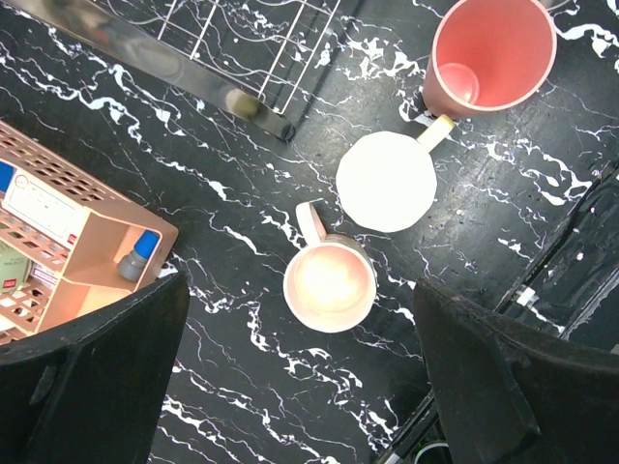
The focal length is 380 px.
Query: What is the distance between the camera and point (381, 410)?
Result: Approximately 46.2cm
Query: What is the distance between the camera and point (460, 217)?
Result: Approximately 41.9cm
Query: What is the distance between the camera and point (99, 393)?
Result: Approximately 8.6cm
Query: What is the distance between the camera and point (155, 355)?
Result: Approximately 11.6cm
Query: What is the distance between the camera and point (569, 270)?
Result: Approximately 41.1cm
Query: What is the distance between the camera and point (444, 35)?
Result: Approximately 30.9cm
